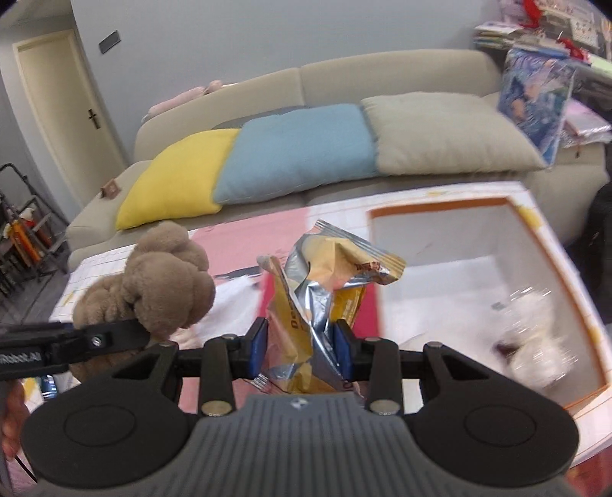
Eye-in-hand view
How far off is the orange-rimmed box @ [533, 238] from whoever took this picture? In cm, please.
27.5 cm
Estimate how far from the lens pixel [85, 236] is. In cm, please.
90.3 cm
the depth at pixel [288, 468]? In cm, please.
3.8 cm
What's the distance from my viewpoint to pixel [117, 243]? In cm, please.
82.4 cm
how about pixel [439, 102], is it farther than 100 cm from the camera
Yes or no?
no
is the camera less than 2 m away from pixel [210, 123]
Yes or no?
yes
